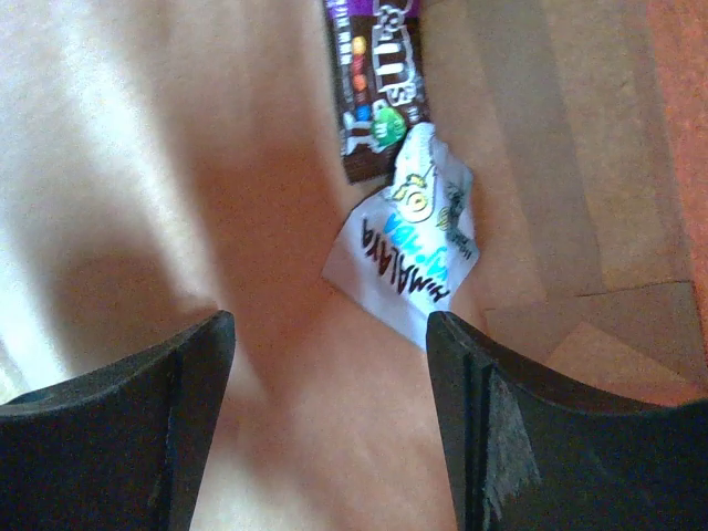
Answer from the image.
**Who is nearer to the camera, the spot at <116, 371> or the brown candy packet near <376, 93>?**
The spot at <116, 371>.

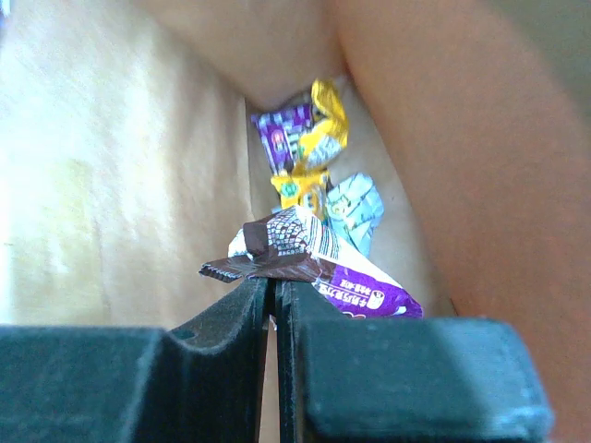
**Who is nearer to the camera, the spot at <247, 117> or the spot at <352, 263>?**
The spot at <352, 263>.

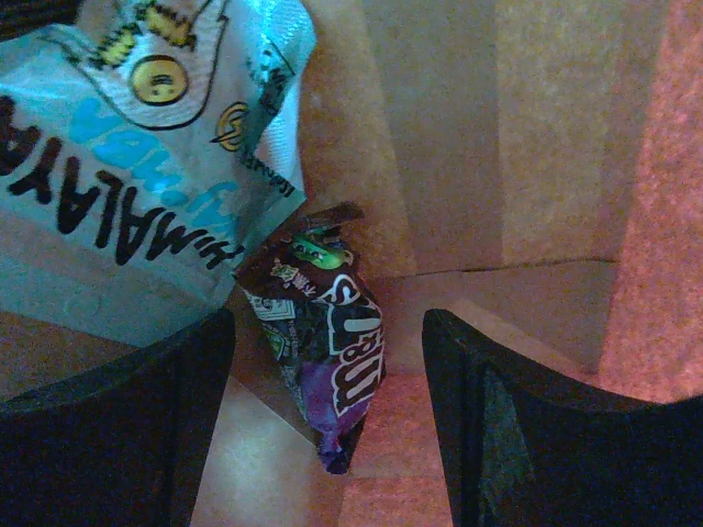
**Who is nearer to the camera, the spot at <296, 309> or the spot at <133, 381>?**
The spot at <133, 381>.

